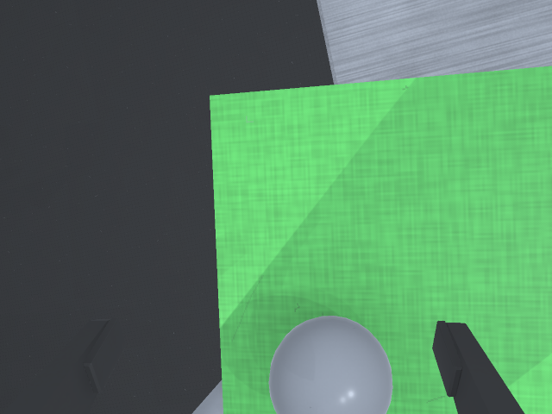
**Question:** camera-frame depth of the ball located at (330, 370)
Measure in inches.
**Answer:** That's 6.4 in.

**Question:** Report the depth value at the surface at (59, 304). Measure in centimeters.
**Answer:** I'd say 139.6 cm.

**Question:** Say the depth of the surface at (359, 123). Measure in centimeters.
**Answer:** Its depth is about 20.7 cm.

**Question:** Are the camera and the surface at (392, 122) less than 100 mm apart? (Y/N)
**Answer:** N

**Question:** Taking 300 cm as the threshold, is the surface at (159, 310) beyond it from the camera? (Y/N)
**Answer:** N

